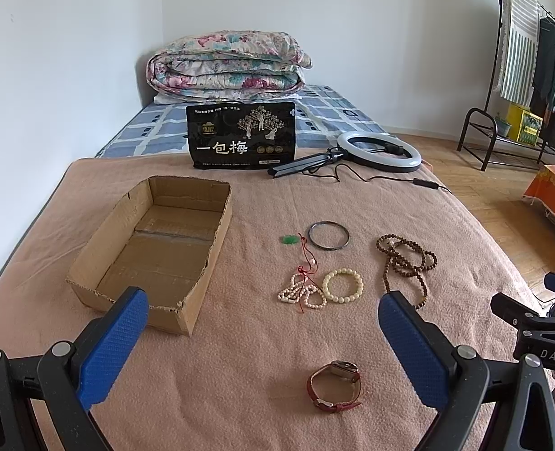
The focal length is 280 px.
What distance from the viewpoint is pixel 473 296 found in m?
0.355

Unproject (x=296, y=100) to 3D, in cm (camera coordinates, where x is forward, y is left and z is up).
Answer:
(122.2, -9.3, 58.7)

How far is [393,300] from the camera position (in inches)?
4.00

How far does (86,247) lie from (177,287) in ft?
0.461

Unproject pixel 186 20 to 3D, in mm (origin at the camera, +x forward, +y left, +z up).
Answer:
(1244, 518, 1194)

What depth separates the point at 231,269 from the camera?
15.42 inches

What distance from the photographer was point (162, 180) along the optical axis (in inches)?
18.27

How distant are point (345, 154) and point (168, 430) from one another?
0.685 meters

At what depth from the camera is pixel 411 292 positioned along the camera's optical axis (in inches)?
14.61

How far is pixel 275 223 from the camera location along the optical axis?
0.477 m

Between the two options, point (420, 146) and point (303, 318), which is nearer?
point (303, 318)

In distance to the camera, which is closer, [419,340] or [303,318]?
[419,340]

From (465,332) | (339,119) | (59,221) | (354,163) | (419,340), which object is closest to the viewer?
(419,340)

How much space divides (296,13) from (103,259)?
1.672 meters

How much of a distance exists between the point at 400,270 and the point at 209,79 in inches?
43.23

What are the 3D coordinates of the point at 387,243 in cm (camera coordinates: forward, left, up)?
(44.9, -18.7, -3.1)

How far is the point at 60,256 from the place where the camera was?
365 mm

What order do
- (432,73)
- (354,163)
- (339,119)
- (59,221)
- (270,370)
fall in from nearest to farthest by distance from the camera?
(270,370)
(59,221)
(354,163)
(339,119)
(432,73)

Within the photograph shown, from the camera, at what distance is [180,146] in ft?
2.379

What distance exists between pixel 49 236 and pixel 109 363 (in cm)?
49.5

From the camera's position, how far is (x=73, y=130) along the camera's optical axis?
0.574 meters

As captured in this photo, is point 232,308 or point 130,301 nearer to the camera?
point 130,301

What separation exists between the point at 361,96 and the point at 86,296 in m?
1.905
